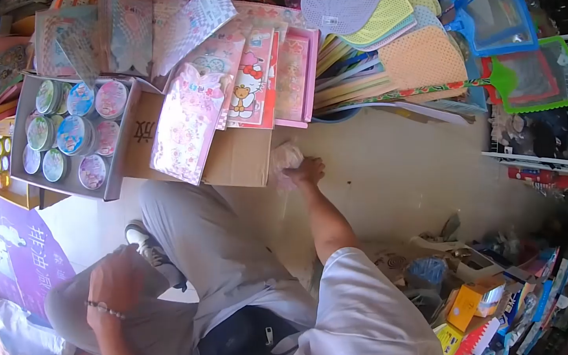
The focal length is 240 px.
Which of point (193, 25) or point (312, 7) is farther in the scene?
point (312, 7)

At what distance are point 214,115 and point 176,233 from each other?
0.261 m

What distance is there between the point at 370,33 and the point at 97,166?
0.577m

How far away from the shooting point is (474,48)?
0.299 metres

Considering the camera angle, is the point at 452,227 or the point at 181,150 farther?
the point at 452,227

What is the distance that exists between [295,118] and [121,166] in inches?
13.23

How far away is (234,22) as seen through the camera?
36.6 cm

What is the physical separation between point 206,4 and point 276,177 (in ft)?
1.918

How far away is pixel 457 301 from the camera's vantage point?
53.5cm

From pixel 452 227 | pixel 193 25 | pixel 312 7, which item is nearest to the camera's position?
pixel 193 25

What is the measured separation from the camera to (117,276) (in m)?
0.297

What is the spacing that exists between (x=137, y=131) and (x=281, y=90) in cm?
29.1

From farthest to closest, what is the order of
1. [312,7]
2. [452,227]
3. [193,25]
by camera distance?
[452,227]
[312,7]
[193,25]

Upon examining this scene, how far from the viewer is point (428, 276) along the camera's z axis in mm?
603

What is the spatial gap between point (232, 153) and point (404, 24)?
1.356 feet

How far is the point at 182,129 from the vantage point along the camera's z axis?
0.393m

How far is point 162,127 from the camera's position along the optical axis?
0.393 m

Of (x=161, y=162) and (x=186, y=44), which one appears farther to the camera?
(x=161, y=162)

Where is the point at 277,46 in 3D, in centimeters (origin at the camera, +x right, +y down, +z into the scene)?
(-1.2, -23.4, 38.9)

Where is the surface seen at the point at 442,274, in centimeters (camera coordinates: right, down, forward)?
(50.1, 31.1, 60.1)

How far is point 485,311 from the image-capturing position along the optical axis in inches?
19.80

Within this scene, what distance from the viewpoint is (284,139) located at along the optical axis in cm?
77.1

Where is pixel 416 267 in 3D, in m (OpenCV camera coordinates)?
(0.410, 0.278, 0.630)
